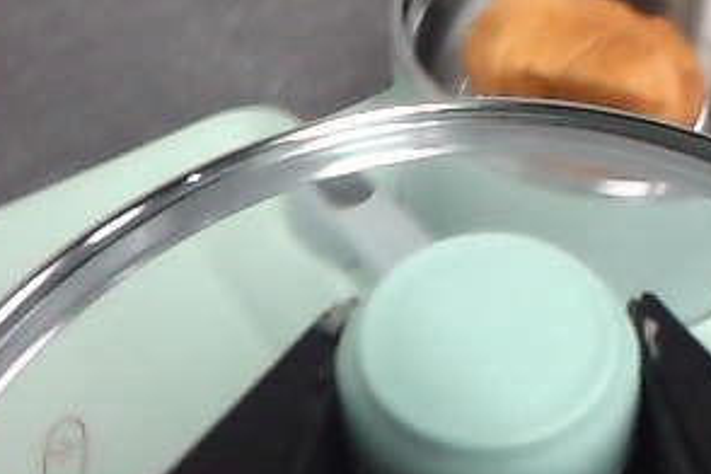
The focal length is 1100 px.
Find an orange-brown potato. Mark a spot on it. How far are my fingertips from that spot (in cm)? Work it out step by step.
Where the fingertips would meet: at (498, 339), depth ≈ 12.3 cm
Orange-brown potato: at (550, 39), depth ≈ 39.8 cm
Forward = object depth - fingertip depth = 39.8 - 12.3 = 27.5 cm
Right of the fingertips ≈ 2.1 cm
Down from the fingertips ≈ -4.3 cm
Total distance = √(forward² + right² + down²) = √(27.5² + 2.1² + (-4.3)²) = 27.9 cm
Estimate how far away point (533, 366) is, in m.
0.102
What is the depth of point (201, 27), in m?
0.604
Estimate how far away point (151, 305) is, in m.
0.357
